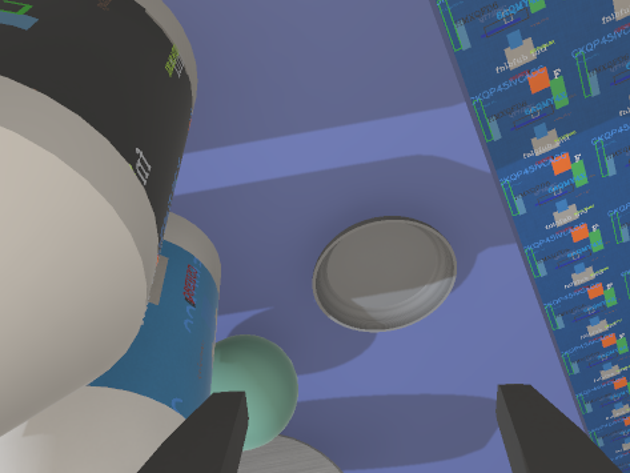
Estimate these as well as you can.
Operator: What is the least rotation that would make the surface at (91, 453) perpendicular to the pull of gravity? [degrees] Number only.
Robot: 60
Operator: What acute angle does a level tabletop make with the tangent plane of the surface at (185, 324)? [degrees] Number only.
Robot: 90
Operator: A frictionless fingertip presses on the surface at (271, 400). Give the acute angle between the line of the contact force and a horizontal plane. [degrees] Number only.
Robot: 42
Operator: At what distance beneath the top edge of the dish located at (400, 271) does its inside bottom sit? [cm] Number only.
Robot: 0.7
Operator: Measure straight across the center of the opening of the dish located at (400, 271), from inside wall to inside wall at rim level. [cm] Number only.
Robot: 4.9
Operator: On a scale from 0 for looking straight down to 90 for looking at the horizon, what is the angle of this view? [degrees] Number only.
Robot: 37
